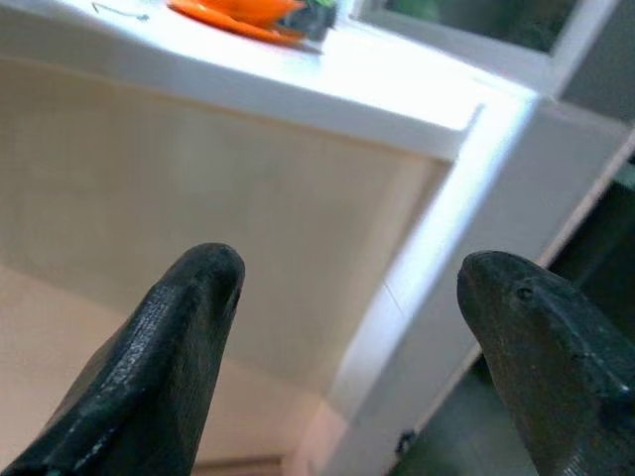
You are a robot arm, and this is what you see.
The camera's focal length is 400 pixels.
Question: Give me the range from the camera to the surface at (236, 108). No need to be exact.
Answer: 14 inches

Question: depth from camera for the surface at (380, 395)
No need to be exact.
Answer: 21 inches

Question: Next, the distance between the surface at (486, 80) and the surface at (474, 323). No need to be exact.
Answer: 13 inches

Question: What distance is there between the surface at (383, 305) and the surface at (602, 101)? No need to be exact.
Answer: 12 inches

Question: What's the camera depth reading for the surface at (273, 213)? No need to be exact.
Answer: 17 inches

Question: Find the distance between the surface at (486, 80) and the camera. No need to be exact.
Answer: 14 inches

